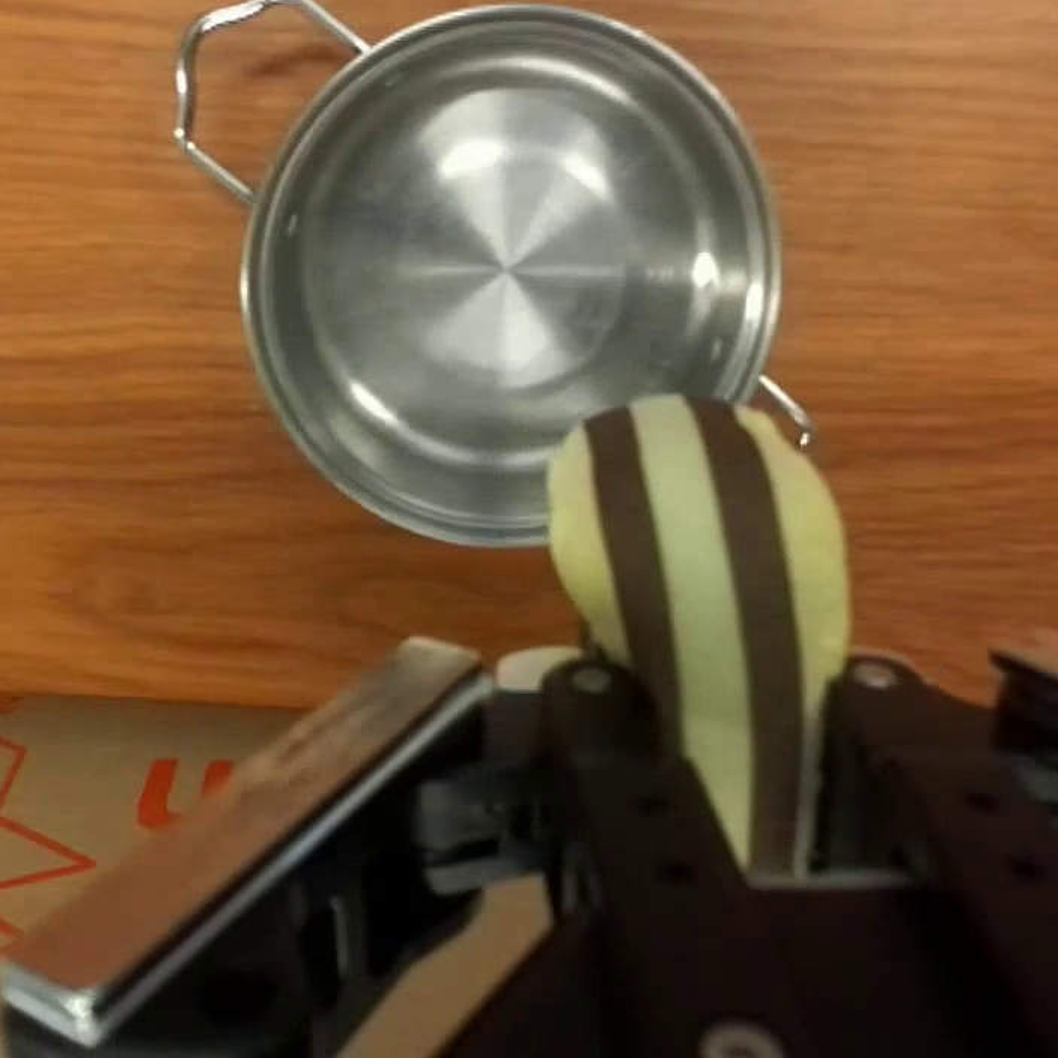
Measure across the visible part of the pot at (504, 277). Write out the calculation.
True size ≈ 10.0 cm
Edges: (243, 323), (749, 146)
Size in the image = √((749 - 243)² + (323 - 146)²) = 536 px
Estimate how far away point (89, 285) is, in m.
0.244
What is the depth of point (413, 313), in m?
0.232
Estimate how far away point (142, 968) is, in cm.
8.3
